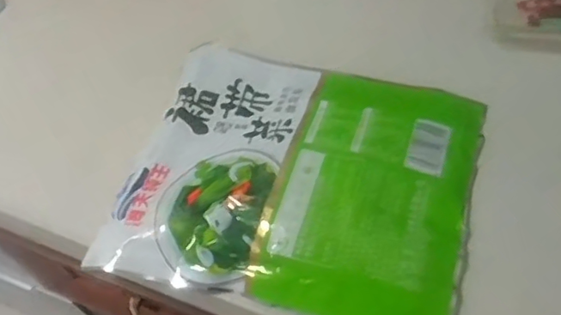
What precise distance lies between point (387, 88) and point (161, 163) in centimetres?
15.4

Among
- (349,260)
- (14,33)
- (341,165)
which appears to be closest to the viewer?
(349,260)

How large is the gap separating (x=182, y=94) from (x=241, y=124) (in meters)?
0.05

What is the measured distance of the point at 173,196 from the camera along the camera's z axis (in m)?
0.34

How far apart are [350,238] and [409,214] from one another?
0.04 meters

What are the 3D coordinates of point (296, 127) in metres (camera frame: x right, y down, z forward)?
(0.011, -0.018, 0.362)

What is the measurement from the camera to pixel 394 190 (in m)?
0.33

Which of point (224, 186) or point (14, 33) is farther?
point (14, 33)

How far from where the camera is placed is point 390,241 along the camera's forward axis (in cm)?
30.9

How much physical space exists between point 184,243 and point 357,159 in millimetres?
113

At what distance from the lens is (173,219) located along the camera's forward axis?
1.095 feet

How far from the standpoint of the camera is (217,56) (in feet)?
1.35

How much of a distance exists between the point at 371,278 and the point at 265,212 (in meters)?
0.07

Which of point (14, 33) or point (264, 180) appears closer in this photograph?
point (264, 180)

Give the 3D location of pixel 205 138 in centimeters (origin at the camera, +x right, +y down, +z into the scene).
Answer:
(-4.8, -1.1, 37.5)

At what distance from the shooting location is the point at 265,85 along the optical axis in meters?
0.40

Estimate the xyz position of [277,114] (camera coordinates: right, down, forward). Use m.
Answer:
(-0.001, -0.027, 0.378)

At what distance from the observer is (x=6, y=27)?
0.47m

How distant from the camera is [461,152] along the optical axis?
349 millimetres

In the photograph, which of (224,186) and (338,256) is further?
(224,186)

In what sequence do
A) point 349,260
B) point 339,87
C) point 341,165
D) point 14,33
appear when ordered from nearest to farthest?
point 349,260
point 341,165
point 339,87
point 14,33

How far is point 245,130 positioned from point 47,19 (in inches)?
8.39

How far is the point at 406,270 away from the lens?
0.30 metres
